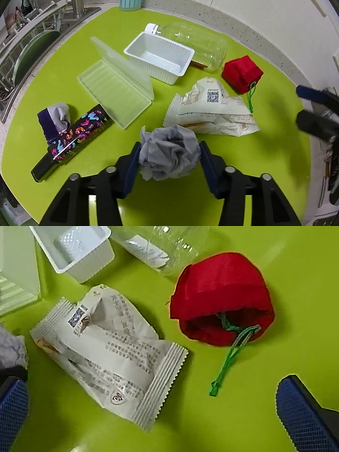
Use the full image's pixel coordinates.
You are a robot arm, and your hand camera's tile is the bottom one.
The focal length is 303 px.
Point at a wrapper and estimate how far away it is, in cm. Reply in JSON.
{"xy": [116, 352], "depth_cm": 18.4}
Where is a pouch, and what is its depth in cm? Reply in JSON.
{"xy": [221, 303], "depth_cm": 17.5}
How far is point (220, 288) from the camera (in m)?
0.179
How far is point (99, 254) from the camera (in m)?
0.235
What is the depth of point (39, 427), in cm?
20.0
